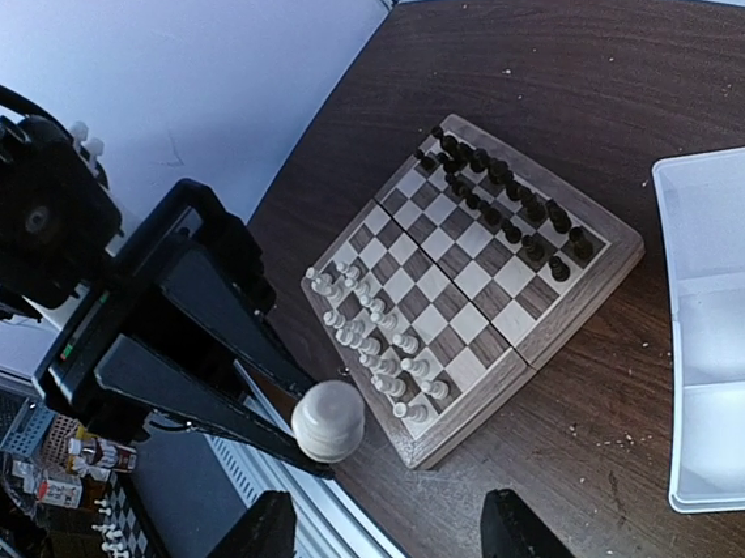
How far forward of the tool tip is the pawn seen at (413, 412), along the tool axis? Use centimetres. 23.6 centimetres
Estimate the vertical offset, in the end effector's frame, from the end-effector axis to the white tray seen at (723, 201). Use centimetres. Up by 2.7 centimetres
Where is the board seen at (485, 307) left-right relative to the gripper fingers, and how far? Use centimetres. Right by 9.2 centimetres
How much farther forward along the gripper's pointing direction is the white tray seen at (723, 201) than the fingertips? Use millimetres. 237 millimetres
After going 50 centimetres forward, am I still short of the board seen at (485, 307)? No
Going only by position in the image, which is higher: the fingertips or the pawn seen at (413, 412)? The pawn seen at (413, 412)
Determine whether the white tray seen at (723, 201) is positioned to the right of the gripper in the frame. Yes
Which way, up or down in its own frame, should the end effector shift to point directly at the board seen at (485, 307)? Down
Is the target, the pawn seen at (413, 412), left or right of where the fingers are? Right
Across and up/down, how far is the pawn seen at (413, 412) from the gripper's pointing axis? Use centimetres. Right by 2.7 centimetres, down by 17.3 centimetres
